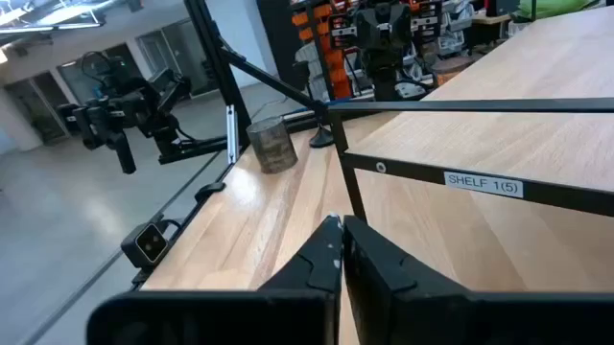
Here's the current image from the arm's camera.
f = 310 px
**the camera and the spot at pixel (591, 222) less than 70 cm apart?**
yes

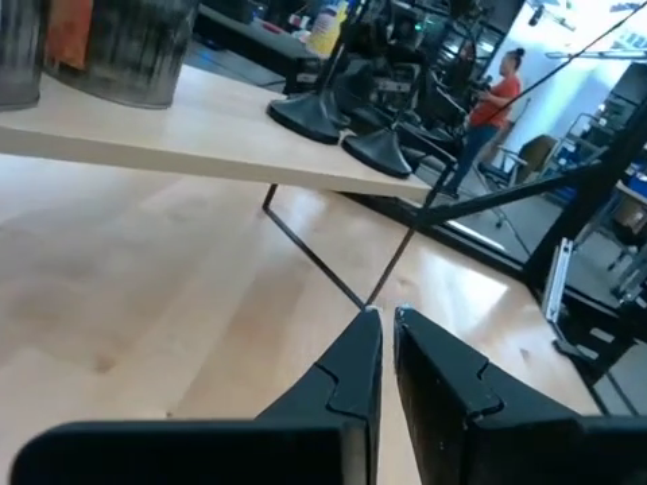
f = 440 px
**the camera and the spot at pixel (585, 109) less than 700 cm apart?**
yes

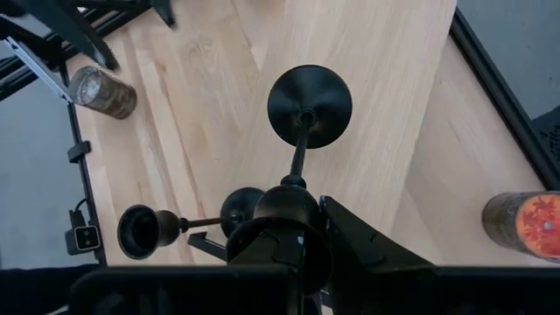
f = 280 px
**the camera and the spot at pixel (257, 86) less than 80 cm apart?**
yes

